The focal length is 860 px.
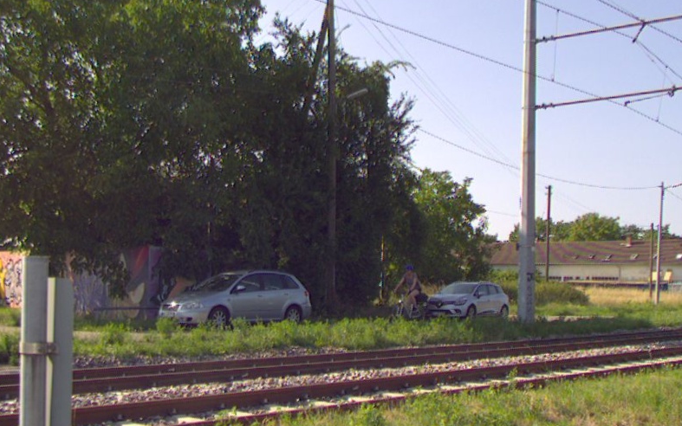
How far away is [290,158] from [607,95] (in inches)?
394

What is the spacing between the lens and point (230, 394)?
8671mm

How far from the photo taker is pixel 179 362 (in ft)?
40.4

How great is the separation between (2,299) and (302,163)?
17075 mm

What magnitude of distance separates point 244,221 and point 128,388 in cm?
1689

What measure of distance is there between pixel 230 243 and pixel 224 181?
137 inches

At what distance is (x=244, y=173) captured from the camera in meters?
27.4

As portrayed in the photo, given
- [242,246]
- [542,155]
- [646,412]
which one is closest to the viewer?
[646,412]

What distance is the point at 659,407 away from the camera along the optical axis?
26.4 ft

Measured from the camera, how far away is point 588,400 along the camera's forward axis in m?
7.71

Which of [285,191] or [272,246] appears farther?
[272,246]

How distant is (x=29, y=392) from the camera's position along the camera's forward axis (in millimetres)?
8702

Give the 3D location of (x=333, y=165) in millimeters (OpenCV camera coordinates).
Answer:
(-317, -1457, 28473)

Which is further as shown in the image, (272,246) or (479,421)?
(272,246)

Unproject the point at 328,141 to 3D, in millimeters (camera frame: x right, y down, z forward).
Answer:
(-502, -2230, 28806)

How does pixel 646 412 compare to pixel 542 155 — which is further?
pixel 542 155

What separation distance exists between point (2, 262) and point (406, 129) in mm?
18601

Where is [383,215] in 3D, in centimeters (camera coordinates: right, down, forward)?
(145, 11, 3242)

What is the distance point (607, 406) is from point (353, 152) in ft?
77.6

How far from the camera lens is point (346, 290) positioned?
30.6 meters

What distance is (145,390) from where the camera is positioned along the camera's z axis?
9.51m

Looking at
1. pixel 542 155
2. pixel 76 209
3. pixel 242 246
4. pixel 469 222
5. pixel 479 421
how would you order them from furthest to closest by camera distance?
pixel 469 222, pixel 242 246, pixel 76 209, pixel 542 155, pixel 479 421

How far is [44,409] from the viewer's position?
7044 mm
